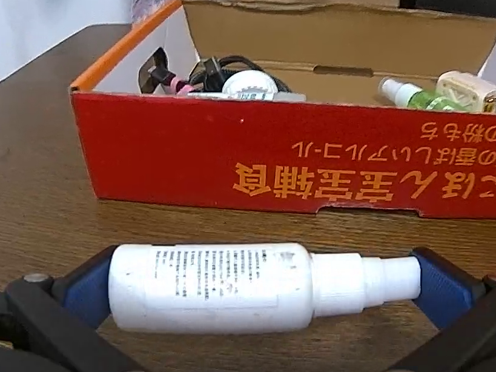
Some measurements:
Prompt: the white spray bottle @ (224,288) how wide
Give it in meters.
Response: It's about 0.026 meters across.

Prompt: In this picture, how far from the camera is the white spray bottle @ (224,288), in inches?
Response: It's 4.6 inches away.

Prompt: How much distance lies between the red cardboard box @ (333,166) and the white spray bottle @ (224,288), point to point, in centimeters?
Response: Straight line: 12.4 centimeters.

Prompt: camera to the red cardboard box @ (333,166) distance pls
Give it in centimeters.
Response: I'd say 22.9 centimeters.

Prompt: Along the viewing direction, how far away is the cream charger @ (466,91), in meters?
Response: I'd say 0.314 meters.

